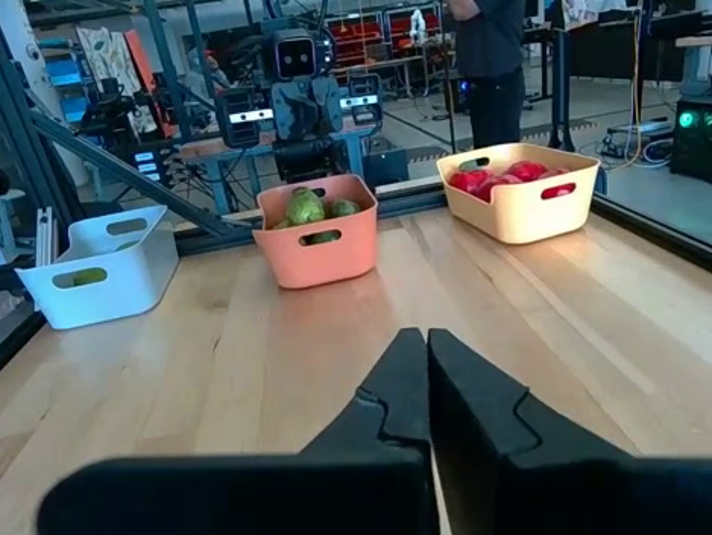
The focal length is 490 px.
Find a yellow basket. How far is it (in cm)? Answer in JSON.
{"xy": [527, 215], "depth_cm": 58.4}
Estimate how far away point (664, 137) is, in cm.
355.1
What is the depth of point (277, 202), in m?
0.678
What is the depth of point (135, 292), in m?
0.561
